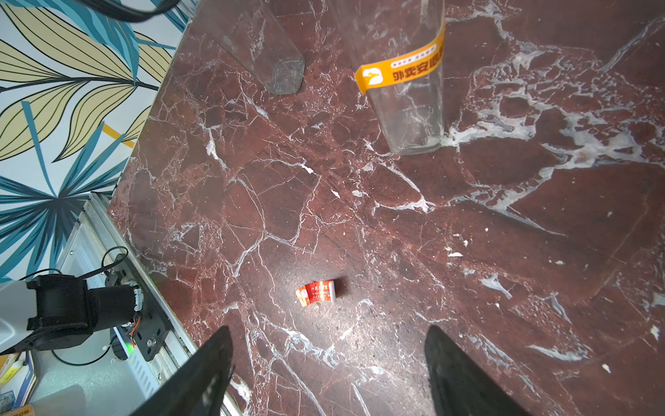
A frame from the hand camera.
In the gripper's forward direction, the gap from the tips to the label at [398, 70] measures 0.100 m.
In the photo, the label at [398, 70] is found to the right of the gripper.
